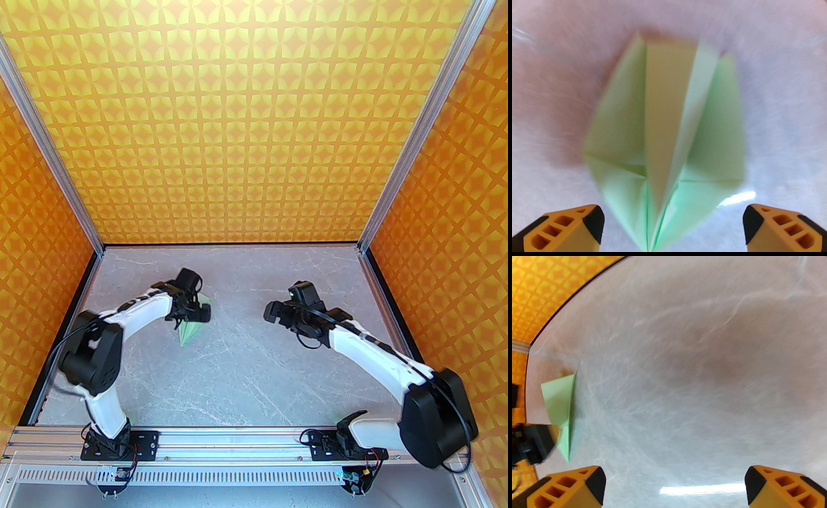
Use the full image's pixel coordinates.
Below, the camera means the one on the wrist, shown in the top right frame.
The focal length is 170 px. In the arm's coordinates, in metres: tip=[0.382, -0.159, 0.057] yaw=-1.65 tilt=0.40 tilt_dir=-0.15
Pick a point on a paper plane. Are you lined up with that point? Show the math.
Paper plane: at (664, 127)
Spot straight below the gripper: (657, 182)
Gap right in the image ≈ 0.005 m
Gap up in the image ≈ 0.046 m
Image right, in the arm's axes = (cos(yaw), sin(yaw)) = (cos(-1.65), sin(-1.65)) = (-0.079, -0.997)
Image up, in the arm's axes = (-sin(yaw), cos(yaw)) = (0.997, -0.079)
Move = gap right * image right + gap up * image up = 0.005 * (-0.079, -0.997) + 0.046 * (0.997, -0.079) = (0.045, -0.009) m
Target = tip + move = (0.382, -0.159) + (0.045, -0.009) = (0.427, -0.168) m
Distance to move = sqrt(0.045^2 + (-0.009)^2) = 0.046 m
Lined up (within 0.02 m)? 0.046 >= 0.02, so no
